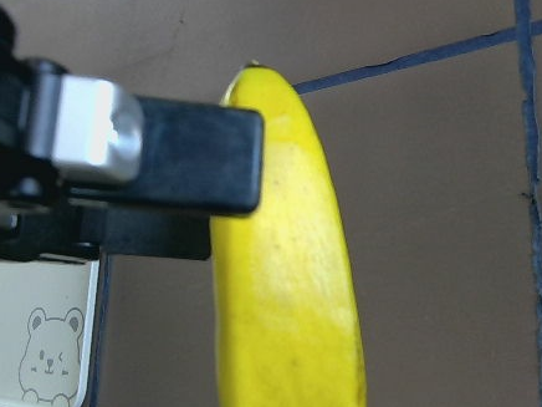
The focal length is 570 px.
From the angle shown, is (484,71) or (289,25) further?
(289,25)

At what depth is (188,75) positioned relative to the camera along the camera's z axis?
569mm

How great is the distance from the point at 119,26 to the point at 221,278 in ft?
1.98

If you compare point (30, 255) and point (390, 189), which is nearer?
point (30, 255)

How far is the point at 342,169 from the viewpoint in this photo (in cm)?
44.3

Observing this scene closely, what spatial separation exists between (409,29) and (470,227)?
15.8cm

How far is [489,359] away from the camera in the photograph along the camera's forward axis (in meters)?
0.36

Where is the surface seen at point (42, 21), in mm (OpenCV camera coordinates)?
(-313, -250, 769)

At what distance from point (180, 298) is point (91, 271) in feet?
0.43

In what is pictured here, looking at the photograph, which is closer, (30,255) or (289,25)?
(30,255)

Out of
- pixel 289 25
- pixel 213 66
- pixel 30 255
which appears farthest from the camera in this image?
pixel 213 66

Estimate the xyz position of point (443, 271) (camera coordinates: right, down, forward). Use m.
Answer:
(0.112, 0.045, 0.383)

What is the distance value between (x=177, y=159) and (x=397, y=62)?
0.35 metres

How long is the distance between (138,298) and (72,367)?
0.367 ft

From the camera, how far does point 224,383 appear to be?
4.67 inches

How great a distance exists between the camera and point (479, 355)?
1.182ft

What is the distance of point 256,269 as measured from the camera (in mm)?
120

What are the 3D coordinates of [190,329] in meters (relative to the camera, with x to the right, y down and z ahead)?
(-0.070, 0.109, 0.501)

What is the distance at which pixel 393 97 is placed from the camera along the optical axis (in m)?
0.43

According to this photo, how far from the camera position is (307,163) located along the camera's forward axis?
0.13 metres

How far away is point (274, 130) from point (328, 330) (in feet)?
0.15

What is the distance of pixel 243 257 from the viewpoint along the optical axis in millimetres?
121

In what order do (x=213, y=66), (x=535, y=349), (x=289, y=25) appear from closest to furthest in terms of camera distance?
(x=535, y=349) → (x=289, y=25) → (x=213, y=66)
